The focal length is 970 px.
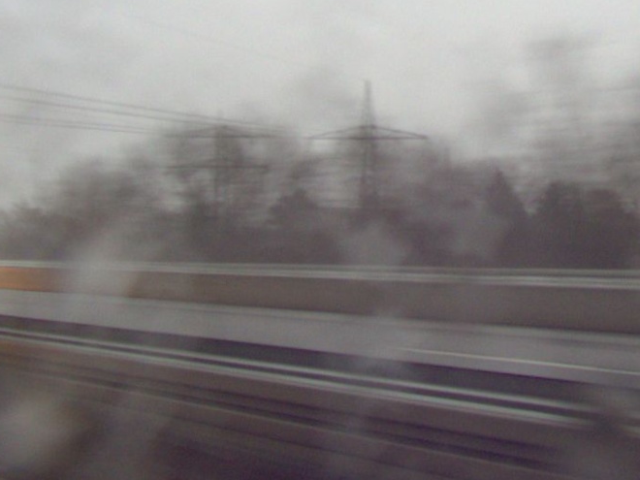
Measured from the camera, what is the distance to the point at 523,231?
4.11 meters

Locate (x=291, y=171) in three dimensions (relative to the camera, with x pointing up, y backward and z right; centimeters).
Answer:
(247, -3617, -97)

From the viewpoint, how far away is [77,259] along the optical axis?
35.5 metres

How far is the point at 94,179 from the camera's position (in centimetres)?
4432

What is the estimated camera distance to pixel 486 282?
165 inches

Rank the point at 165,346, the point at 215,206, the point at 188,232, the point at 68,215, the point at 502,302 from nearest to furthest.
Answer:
the point at 502,302 < the point at 165,346 < the point at 215,206 < the point at 188,232 < the point at 68,215

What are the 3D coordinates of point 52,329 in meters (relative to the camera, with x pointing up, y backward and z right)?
(-0.65, -7.65, -1.99)

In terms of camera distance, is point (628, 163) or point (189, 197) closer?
point (628, 163)

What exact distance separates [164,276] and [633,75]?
1596 cm

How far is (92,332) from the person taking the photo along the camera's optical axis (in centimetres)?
791

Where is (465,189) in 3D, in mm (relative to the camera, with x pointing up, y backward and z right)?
(225, -4400, 678)

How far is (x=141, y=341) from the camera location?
1497 centimetres

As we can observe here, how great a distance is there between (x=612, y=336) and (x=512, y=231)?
72 cm

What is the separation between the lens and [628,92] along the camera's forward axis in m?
22.2

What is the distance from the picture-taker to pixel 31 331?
8752 mm

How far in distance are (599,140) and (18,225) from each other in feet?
100

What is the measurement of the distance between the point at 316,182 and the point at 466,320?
33.0 m

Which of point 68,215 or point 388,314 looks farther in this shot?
point 68,215

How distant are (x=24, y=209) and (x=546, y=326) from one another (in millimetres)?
44332

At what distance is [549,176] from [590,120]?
2.12 m

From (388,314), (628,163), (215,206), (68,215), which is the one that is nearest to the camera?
(388,314)

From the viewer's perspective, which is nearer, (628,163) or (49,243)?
(628,163)

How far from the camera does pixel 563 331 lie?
12.7 ft
